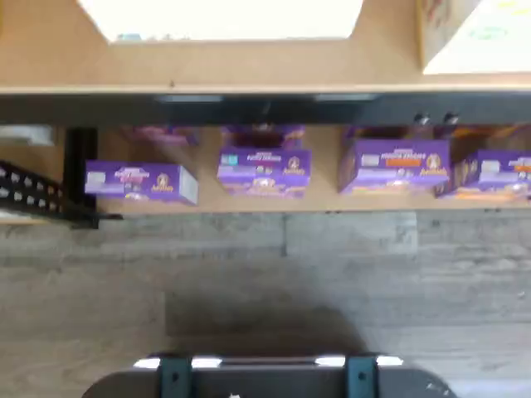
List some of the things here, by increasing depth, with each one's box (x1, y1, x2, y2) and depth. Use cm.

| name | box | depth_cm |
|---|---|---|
| white box | [417, 0, 531, 75] | 24.6 |
| white box | [78, 0, 363, 43] | 27.1 |
| purple snack box | [85, 161, 198, 205] | 75.4 |
| purple snack box | [217, 148, 311, 197] | 75.6 |
| purple snack box | [339, 139, 450, 194] | 75.6 |
| purple snack box | [436, 150, 531, 201] | 75.9 |
| purple snack box | [222, 124, 305, 149] | 85.8 |

